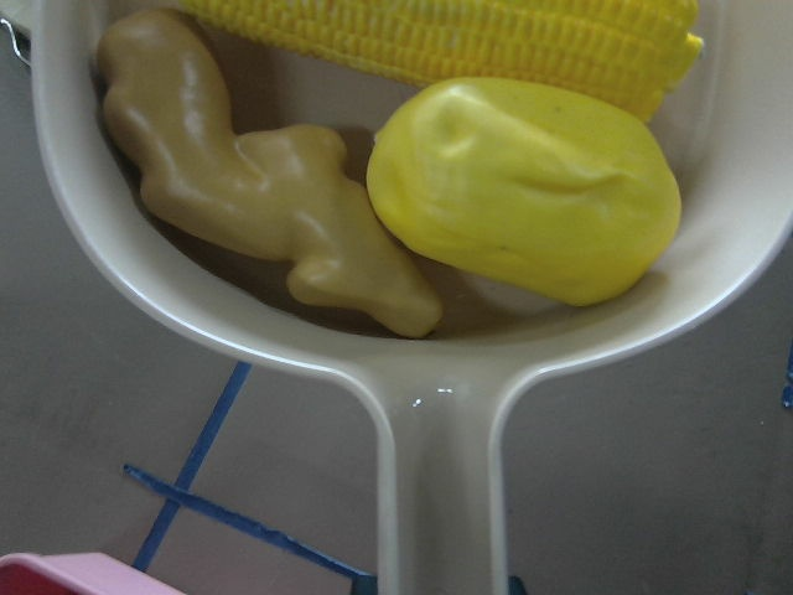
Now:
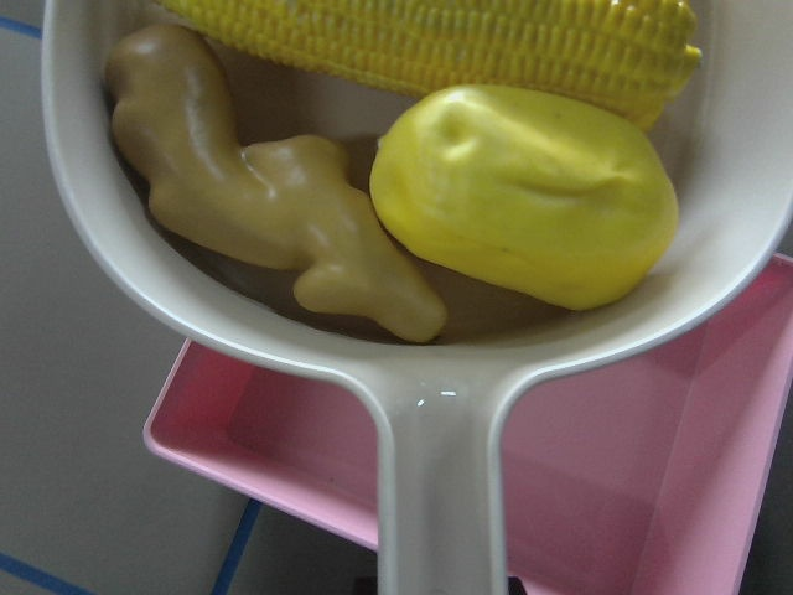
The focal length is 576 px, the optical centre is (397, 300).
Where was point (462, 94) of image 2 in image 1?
moved
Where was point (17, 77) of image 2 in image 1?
out of view
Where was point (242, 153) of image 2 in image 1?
moved
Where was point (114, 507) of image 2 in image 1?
out of view
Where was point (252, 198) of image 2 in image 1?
moved
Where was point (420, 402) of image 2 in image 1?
moved
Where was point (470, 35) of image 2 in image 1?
moved
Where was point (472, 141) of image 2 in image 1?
moved
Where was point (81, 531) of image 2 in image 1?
out of view
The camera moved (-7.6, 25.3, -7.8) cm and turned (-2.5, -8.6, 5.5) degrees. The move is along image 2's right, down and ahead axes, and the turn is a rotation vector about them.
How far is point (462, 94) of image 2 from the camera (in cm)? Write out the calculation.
Same point in image 1: it moved, so can't triangulate
Depth ~ 14.8 cm
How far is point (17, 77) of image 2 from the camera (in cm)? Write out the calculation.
Same point in image 1: out of view, so can't triangulate
Depth ~ 50.7 cm
